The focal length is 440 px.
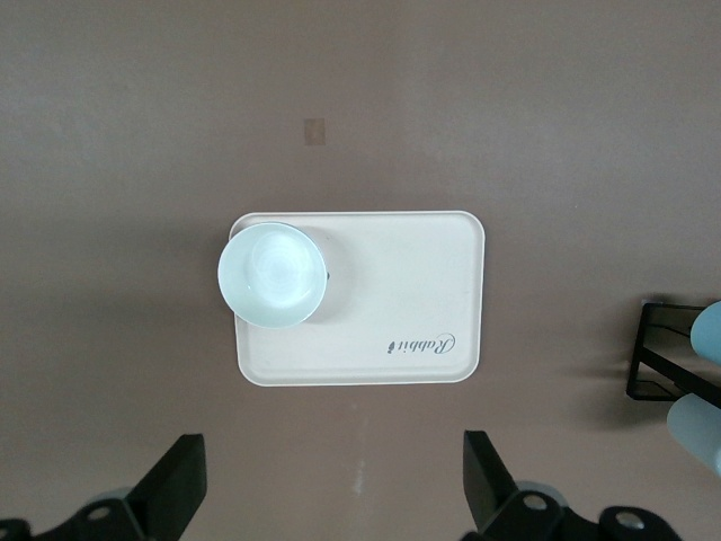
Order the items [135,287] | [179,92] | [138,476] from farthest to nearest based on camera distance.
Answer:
[138,476] > [135,287] > [179,92]

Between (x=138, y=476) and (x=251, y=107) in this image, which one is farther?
(x=138, y=476)

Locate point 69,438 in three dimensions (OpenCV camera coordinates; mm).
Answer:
(-394, 219, 578)

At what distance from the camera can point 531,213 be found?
533 millimetres

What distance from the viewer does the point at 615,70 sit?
19.71 inches

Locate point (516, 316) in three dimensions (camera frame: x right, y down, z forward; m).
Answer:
(0.196, 0.052, 0.560)

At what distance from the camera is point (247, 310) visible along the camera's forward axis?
501 millimetres

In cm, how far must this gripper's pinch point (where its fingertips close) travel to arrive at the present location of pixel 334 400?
42.6

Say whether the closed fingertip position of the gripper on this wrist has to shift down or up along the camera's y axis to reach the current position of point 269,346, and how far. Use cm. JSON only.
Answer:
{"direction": "down", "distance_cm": 2.9}

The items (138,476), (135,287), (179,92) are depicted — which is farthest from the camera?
(138,476)

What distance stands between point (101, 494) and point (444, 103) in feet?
2.239

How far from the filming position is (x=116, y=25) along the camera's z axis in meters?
0.478

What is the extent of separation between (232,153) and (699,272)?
60.0 centimetres

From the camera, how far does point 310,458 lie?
0.593m

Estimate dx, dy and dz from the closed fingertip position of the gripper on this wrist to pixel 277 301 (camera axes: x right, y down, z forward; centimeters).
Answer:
(-9.4, -3.1, 36.4)

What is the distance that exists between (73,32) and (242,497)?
610 mm

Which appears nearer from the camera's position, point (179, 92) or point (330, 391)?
point (179, 92)

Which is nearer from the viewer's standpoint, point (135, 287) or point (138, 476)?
point (135, 287)

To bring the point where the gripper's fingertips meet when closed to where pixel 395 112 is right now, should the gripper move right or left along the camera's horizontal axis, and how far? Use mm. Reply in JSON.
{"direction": "right", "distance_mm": 47}

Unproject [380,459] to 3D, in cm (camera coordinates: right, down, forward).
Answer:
(2.2, 25.2, 59.6)

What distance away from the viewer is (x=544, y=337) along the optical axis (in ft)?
1.859

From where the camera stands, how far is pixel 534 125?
0.511m

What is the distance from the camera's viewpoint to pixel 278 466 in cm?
59.5

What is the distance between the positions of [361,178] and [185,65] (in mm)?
234

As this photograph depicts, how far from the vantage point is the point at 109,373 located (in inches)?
22.08

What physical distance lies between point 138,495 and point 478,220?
1.573 feet

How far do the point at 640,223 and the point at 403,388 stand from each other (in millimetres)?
363
